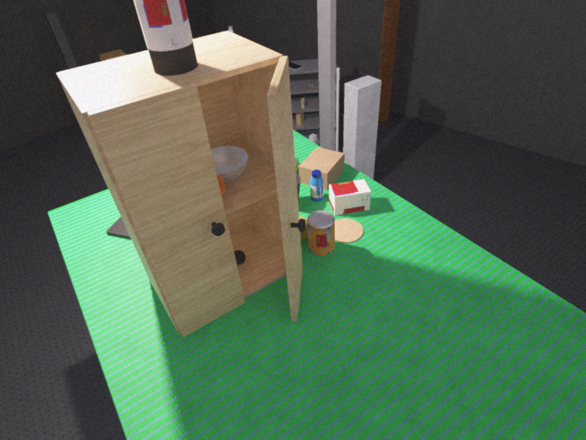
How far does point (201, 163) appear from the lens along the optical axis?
0.710 meters

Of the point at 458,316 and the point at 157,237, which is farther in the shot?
the point at 458,316

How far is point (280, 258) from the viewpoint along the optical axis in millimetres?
1088

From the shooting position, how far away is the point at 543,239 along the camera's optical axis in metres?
2.339

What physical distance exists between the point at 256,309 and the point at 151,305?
0.268m

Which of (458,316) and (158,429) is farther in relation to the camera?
(458,316)

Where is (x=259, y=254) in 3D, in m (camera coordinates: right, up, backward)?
(-0.093, -0.097, -1.104)

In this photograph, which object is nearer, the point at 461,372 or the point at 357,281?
the point at 461,372

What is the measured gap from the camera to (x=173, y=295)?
83.9 centimetres

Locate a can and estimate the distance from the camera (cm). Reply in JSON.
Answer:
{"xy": [321, 232], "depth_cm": 103.7}

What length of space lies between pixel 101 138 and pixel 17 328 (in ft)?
6.642

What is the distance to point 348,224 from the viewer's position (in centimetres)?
118.8

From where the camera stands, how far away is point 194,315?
909mm

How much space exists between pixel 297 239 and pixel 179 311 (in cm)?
30.4

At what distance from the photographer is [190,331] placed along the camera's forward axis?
929mm

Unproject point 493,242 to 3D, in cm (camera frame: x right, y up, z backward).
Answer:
(118.7, -13.2, -234.6)

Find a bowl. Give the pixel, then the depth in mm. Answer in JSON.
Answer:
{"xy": [229, 161], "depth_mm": 946}

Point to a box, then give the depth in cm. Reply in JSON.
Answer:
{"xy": [349, 197], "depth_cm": 119.2}

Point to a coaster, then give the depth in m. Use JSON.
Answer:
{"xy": [347, 230], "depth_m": 1.166}

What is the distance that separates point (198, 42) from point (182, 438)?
77.8 centimetres

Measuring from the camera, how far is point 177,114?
25.12 inches
